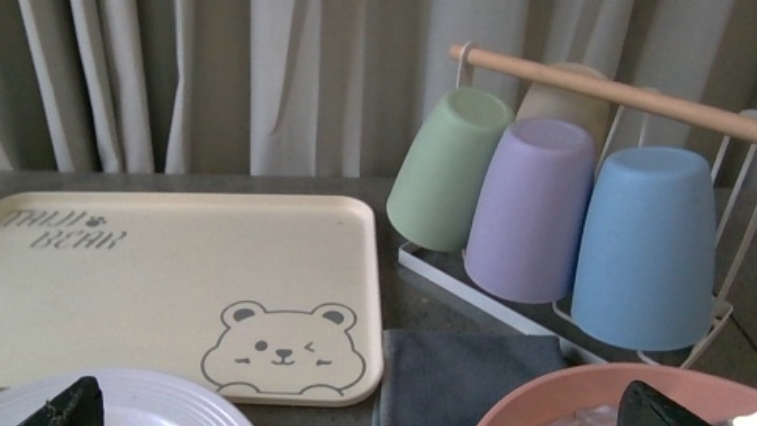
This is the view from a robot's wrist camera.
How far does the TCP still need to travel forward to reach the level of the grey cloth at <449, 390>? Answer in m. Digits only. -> 0.229
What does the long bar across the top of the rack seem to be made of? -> It seems to be made of light-coloured wood.
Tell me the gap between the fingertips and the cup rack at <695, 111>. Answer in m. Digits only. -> 0.395
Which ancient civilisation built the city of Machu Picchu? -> The Inca
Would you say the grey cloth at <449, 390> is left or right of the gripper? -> right
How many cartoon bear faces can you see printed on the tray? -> Just one
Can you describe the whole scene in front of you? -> I see a dark tabletop in front of pale curtains, with a cream tray decorated with a cartoon bear on the left and a rack of pastel cups on the right. Near the bottom there is a white round dish, a folded dark grey cloth and part of a pink container. Dark gripper tips show at the lower edges of the view.
